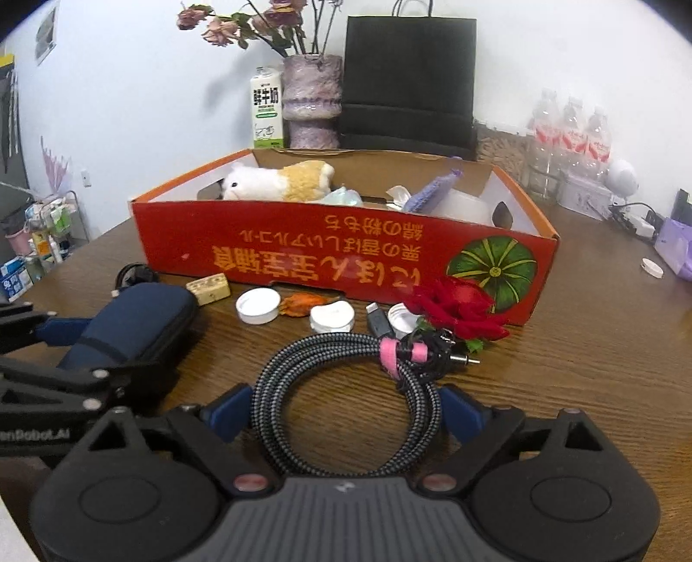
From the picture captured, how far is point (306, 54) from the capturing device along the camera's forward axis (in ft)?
1.579

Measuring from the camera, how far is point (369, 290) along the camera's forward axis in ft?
0.721

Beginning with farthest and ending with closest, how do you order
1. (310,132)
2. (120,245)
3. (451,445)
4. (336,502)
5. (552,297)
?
(310,132)
(120,245)
(552,297)
(451,445)
(336,502)

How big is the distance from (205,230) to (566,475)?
246 millimetres

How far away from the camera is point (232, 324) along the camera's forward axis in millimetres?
209

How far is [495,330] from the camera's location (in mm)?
159

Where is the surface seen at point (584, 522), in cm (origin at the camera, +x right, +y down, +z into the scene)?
(4.2, 3.7, 3.5)

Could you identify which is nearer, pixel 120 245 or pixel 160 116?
pixel 120 245

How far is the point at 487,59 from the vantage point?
1.514ft

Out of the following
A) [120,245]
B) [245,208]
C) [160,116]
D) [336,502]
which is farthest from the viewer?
[160,116]

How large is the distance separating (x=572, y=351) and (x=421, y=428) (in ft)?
0.485

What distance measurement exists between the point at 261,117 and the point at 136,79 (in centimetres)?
66.8

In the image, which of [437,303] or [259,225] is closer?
[437,303]

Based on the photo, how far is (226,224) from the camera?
0.690 ft

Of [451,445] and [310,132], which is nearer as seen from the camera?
[451,445]

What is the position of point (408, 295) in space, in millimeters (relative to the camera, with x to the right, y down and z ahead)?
(41, -11, 214)

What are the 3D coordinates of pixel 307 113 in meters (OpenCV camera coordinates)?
(-0.080, -0.401, 0.556)

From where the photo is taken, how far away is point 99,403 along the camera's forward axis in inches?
3.54

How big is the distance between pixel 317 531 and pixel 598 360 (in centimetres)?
23.1

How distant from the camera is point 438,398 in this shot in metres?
0.134

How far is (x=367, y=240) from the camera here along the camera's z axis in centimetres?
19.4

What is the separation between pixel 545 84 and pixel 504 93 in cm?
9.9
